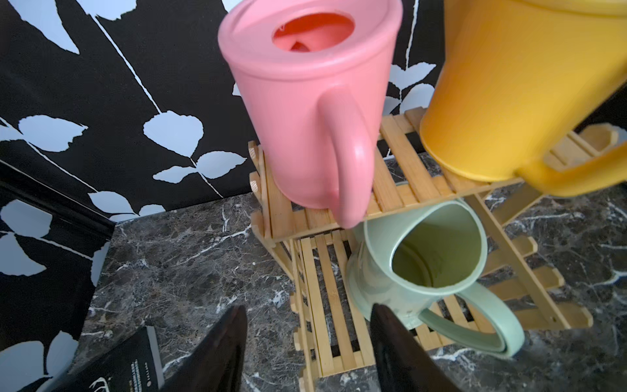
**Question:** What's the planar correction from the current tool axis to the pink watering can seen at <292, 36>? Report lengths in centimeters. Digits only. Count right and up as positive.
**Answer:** [-0.9, 10.5]

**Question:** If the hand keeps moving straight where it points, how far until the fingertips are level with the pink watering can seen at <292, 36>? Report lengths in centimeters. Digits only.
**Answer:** 8.8

